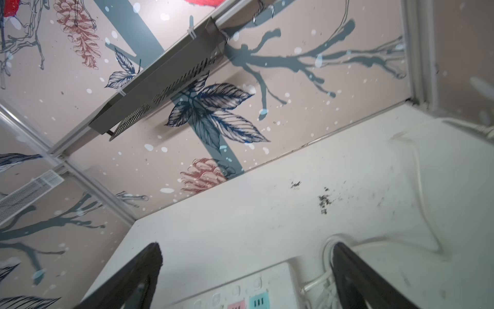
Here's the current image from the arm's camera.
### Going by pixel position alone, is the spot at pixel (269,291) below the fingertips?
Yes.

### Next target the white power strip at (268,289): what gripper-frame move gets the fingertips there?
In the tool frame, the white power strip at (268,289) is offset from the fingertips by 37 mm to the right, 217 mm down and 92 mm forward.

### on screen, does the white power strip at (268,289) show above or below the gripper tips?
The white power strip at (268,289) appears below the gripper tips in the picture.

